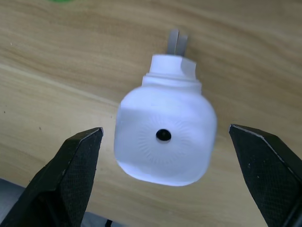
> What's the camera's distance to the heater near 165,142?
~0.093 m
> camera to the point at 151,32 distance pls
~0.130 m
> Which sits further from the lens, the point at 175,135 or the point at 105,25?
the point at 105,25
